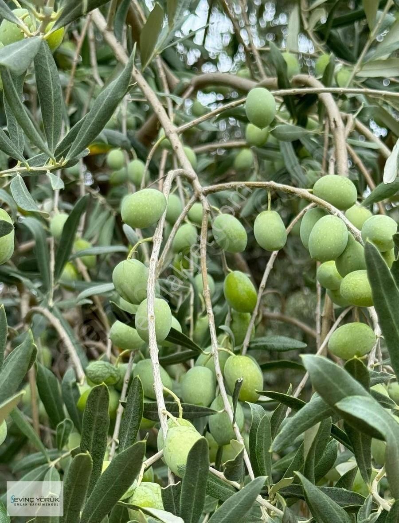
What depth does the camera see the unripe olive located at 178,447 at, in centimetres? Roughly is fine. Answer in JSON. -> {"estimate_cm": 40}
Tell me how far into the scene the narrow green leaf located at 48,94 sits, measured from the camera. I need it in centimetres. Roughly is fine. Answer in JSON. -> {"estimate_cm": 49}
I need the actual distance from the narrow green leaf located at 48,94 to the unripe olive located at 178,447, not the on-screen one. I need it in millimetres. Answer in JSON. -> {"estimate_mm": 209}
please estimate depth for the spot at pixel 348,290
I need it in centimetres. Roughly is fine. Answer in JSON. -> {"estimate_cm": 46}
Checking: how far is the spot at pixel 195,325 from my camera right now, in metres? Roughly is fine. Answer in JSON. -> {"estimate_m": 0.65}
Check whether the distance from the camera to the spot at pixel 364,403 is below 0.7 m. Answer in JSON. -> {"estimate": true}
